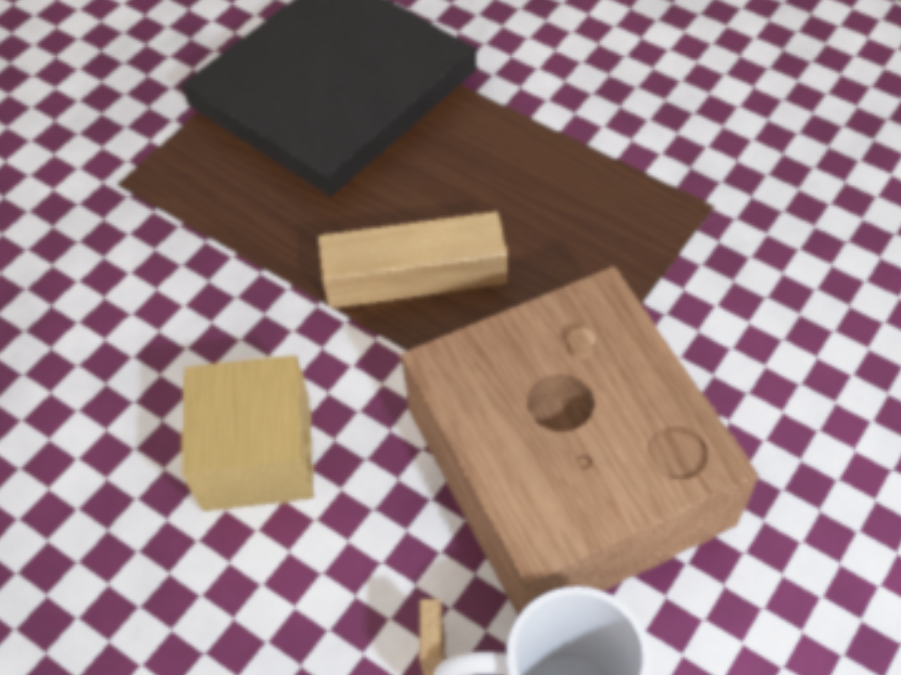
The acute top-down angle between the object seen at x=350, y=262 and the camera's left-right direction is 8°.
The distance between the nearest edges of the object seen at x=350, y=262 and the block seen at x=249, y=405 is 7 centimeters.
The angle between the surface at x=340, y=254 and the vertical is 90°.
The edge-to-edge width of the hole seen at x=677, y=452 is 3 centimeters.
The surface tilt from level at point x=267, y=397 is 0°.
